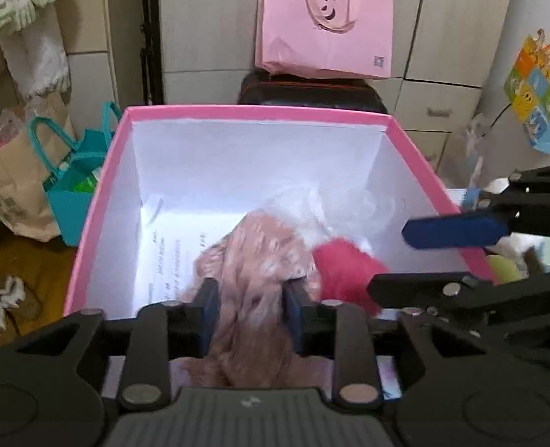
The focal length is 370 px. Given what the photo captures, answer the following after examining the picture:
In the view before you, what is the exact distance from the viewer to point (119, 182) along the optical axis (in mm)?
221

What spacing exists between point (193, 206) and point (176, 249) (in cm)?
4.2

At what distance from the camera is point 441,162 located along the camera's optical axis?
1.270 metres

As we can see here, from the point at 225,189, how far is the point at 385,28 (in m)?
0.702

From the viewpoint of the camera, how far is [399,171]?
0.265 meters

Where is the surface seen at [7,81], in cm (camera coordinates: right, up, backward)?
(-80.7, 42.2, -84.4)

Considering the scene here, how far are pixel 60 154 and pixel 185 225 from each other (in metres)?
0.754

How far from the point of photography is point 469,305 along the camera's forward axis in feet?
0.392

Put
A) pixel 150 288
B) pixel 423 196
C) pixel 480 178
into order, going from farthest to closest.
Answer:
pixel 480 178 > pixel 150 288 > pixel 423 196

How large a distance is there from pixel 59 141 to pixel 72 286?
90.3cm

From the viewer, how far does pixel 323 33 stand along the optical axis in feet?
2.488

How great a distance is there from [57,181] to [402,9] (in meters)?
1.024

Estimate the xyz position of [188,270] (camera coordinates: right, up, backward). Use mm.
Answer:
(-67, -37, -281)

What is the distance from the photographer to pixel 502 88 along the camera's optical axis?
39.29 inches

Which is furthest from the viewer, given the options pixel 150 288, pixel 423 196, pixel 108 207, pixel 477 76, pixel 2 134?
pixel 477 76

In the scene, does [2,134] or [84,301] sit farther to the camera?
[2,134]

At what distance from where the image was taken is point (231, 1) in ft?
2.557

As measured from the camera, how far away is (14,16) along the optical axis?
565mm

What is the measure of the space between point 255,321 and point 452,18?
1.117 metres

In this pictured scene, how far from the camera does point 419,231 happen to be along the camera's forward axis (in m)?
0.183

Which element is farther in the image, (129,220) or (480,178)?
(480,178)

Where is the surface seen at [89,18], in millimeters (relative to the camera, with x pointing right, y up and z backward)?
(-513, 571, -825)
